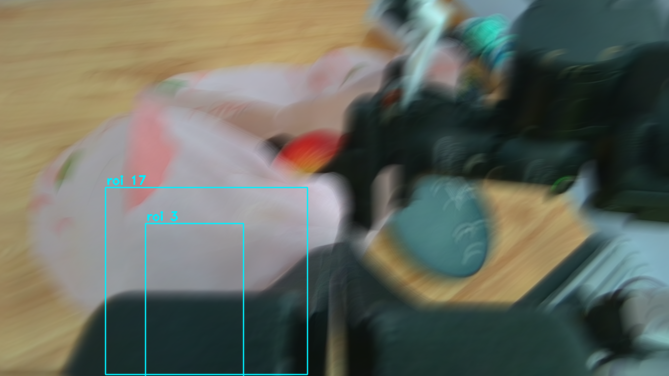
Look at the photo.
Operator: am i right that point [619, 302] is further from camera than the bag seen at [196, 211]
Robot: yes
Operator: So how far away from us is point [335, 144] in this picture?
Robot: 0.29 m
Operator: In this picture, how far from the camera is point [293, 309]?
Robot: 0.03 m
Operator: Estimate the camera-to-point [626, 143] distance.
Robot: 0.19 m
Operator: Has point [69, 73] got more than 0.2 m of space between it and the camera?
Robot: yes
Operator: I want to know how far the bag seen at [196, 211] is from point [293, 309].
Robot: 0.11 m
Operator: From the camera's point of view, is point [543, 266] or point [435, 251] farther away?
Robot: point [543, 266]
